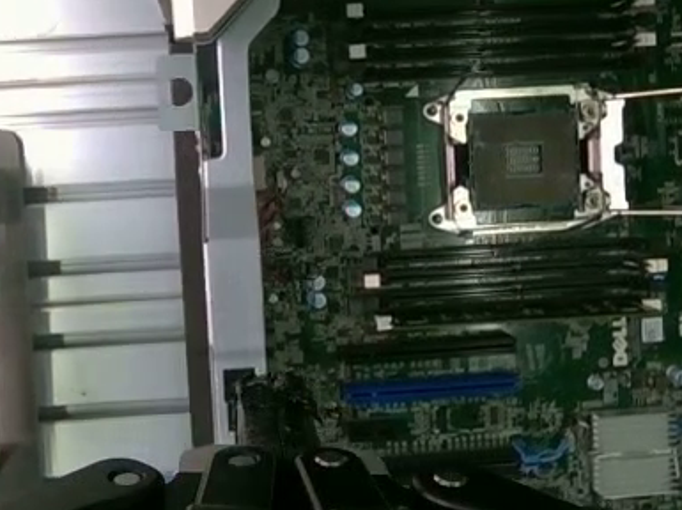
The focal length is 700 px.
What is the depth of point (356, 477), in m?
0.106
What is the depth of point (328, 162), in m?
0.360
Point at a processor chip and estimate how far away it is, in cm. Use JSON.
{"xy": [523, 153], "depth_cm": 36.1}
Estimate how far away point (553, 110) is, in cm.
36.1
